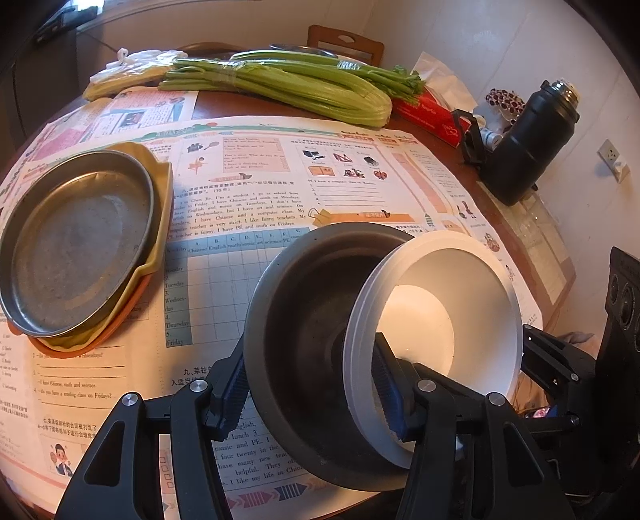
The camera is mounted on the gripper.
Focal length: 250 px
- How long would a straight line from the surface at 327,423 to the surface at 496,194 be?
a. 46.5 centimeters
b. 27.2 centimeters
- a. 46.5 centimeters
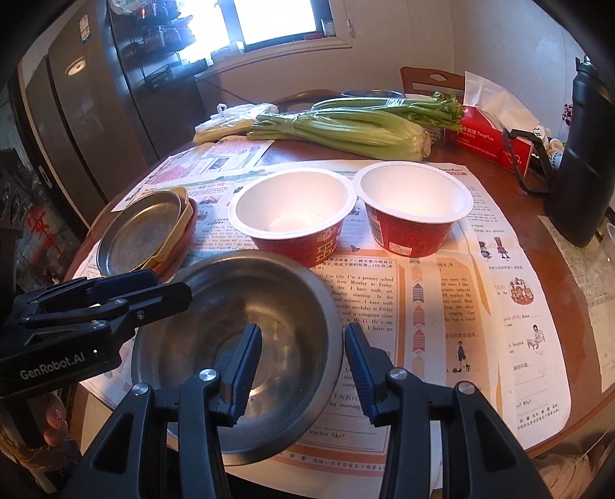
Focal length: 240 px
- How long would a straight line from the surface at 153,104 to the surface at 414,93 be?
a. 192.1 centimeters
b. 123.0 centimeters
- b. 123.0 centimeters
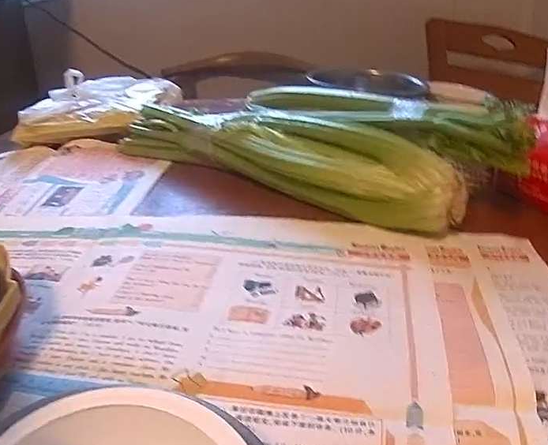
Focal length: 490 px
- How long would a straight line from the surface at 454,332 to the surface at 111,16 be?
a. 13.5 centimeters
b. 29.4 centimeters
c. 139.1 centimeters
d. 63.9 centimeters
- c. 139.1 centimeters
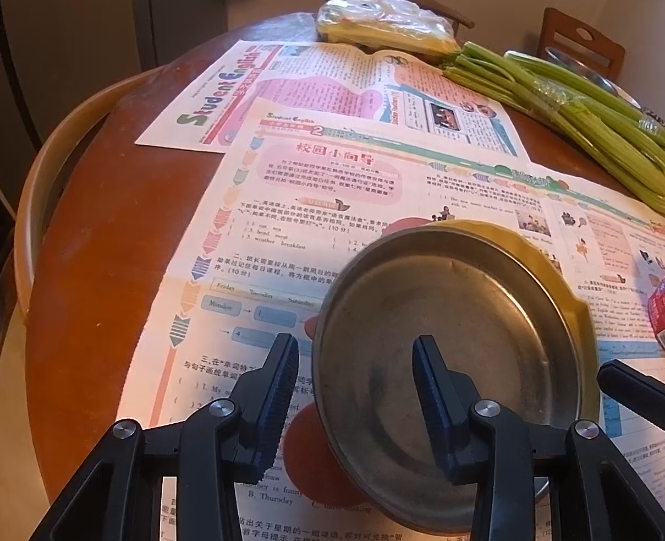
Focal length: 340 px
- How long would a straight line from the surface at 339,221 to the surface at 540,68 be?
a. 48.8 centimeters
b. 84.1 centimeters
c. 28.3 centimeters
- a. 48.8 centimeters
